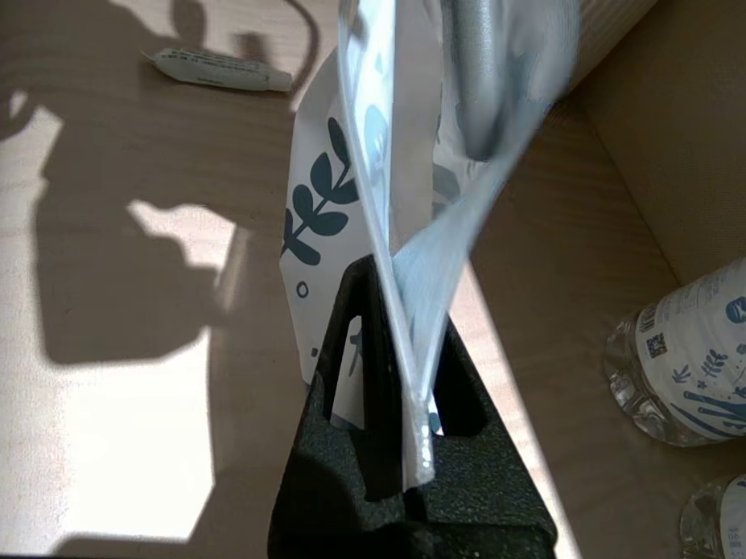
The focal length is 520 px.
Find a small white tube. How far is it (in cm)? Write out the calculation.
Position in the image: (192, 67)
Edges: (149, 60), (291, 81)
Apparent span = √((291 − 149)² + (81 − 60)²) = 144 px
Physical span ≈ 6.6 cm
Distance = focal length × physical span / apparent span = 520 × 6.6 / 144 = 23.8 cm
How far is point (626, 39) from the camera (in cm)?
32.9
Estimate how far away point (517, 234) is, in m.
0.28
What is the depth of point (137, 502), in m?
0.16
